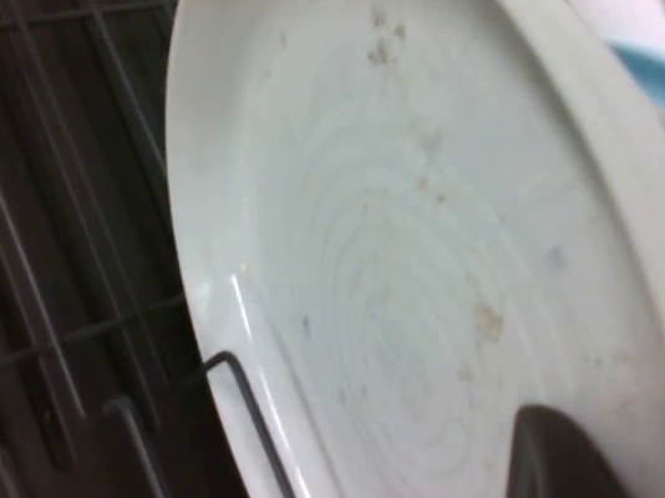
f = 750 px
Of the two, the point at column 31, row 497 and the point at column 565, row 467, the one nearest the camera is the point at column 565, row 467.
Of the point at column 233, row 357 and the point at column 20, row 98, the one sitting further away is the point at column 20, row 98.
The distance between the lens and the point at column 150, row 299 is 0.290 metres.
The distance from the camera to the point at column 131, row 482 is 0.266 metres.
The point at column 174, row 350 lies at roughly 0.286 metres from the camera.
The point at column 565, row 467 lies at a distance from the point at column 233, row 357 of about 0.140 metres.
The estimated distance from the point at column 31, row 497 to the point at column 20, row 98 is 0.153 metres.
